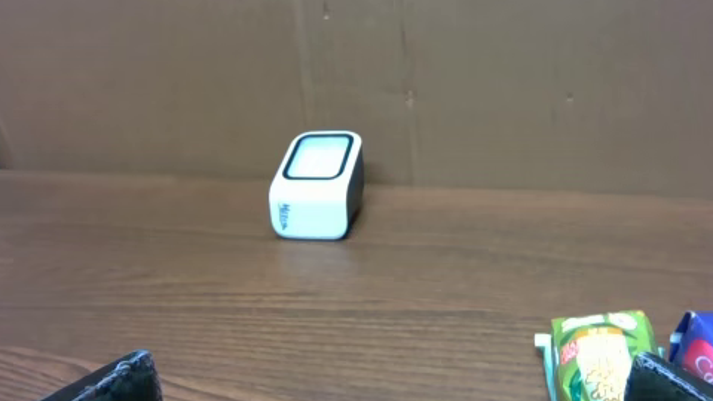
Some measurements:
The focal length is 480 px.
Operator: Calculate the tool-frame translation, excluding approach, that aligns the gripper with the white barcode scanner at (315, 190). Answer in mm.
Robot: 83 millimeters to the left, 136 millimeters down.
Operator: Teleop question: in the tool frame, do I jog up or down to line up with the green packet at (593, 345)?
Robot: Down.
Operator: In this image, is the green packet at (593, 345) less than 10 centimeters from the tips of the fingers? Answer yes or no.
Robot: No.
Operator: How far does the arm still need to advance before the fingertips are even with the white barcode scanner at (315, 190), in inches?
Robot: 16.1 inches.
